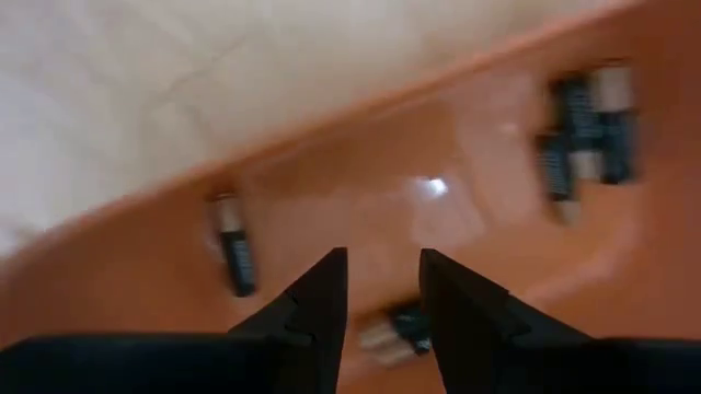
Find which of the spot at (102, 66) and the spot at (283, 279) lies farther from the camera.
the spot at (283, 279)
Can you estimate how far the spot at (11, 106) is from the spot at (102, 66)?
3.4 centimetres
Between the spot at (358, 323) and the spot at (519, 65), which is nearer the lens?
the spot at (519, 65)
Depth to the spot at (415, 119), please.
14.0 centimetres
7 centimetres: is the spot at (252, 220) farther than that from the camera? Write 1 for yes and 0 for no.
1
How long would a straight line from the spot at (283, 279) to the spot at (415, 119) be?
8.7 centimetres
